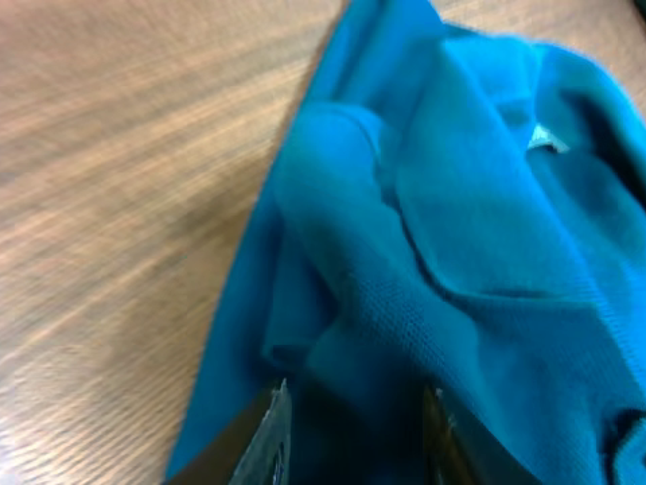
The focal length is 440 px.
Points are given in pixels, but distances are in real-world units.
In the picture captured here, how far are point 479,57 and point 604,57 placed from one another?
0.684 feet

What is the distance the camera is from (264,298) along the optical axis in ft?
0.480

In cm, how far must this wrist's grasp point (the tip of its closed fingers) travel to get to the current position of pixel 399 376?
1.1

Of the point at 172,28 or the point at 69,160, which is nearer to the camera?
the point at 69,160

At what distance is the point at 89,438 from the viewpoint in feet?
0.430

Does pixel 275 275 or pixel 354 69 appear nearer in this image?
pixel 275 275

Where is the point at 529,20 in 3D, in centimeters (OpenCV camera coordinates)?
(14.0, -15.0, 28.3)

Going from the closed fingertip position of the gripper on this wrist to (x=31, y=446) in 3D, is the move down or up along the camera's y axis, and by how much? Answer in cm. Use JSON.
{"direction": "down", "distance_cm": 2.2}

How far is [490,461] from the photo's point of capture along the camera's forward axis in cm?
5.8

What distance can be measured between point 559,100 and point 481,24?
0.336 feet

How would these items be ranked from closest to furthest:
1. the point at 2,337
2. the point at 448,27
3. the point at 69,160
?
the point at 2,337, the point at 69,160, the point at 448,27

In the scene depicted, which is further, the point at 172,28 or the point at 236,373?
the point at 172,28

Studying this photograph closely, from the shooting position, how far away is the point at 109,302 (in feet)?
0.471

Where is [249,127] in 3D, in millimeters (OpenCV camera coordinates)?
(-29, -47, 180)

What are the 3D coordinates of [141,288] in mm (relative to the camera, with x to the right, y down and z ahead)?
(-59, 15, 148)

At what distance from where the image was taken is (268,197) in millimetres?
163

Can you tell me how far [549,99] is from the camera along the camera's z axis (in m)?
0.185

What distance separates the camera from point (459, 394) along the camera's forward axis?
0.089 metres

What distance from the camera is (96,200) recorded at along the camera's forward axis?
0.495 ft

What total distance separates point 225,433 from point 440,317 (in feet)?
0.171

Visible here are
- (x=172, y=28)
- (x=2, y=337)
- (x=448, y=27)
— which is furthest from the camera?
(x=448, y=27)

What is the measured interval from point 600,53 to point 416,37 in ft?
0.651

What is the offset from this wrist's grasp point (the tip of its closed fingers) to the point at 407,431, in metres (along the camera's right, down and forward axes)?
(0.011, 0.008, 0.001)

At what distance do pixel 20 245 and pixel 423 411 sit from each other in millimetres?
127

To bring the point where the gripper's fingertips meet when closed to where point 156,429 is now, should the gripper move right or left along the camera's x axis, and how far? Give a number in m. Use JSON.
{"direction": "left", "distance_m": 0.058}

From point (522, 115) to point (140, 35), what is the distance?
15.5 cm

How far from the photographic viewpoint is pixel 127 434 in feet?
0.442
